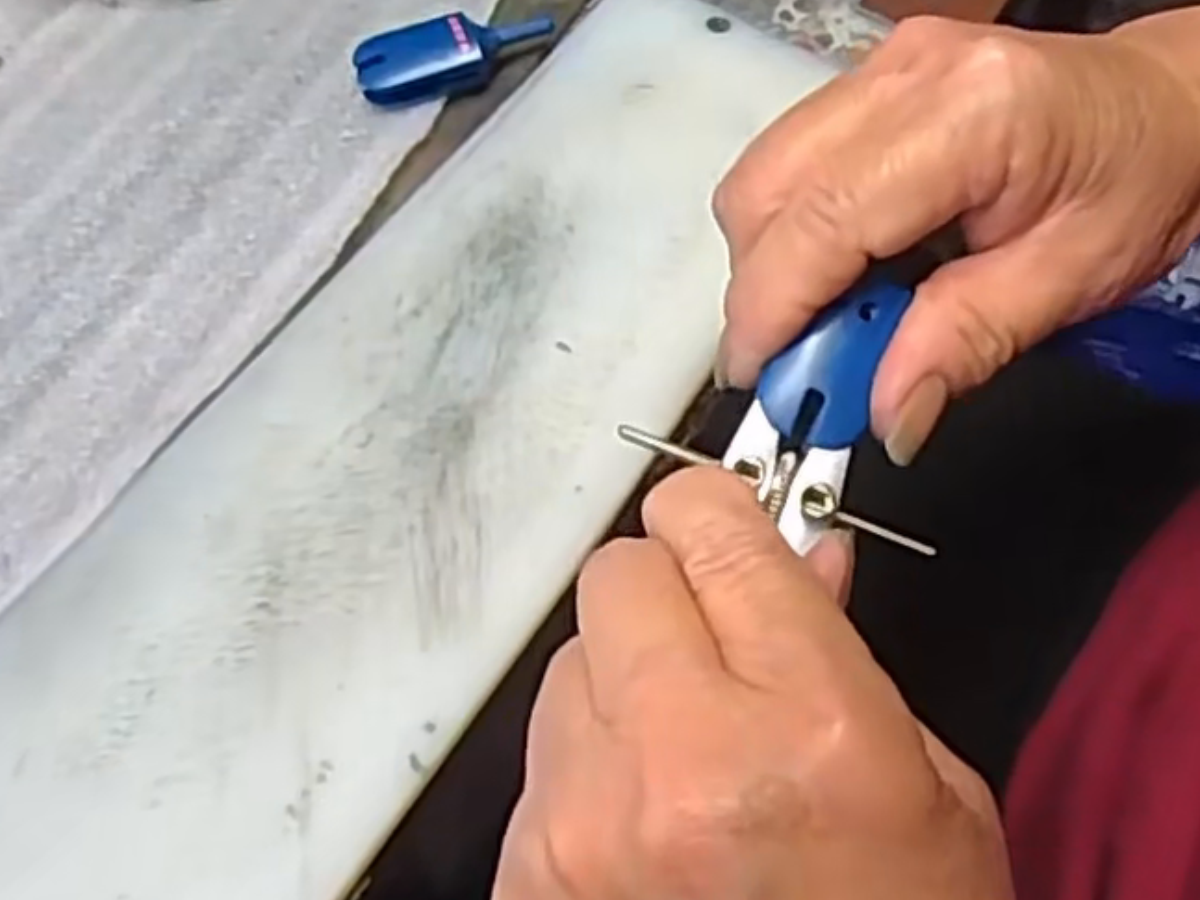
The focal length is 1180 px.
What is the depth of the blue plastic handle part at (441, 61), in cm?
34.1
